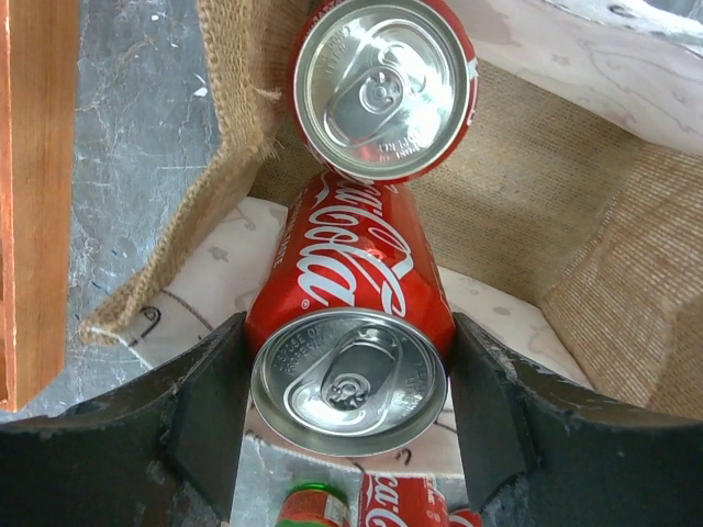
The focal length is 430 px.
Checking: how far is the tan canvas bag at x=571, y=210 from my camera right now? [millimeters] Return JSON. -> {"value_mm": 256}
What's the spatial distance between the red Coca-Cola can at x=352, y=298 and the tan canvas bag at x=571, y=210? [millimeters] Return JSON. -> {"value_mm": 200}
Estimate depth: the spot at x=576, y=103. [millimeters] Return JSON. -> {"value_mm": 227}
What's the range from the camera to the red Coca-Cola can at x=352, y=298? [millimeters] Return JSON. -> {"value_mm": 109}
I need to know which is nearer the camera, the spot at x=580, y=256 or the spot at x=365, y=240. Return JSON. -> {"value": "spot at x=365, y=240"}
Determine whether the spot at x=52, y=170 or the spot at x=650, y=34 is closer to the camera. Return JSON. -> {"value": "spot at x=650, y=34"}
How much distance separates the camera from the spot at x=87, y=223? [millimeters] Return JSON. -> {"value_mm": 279}
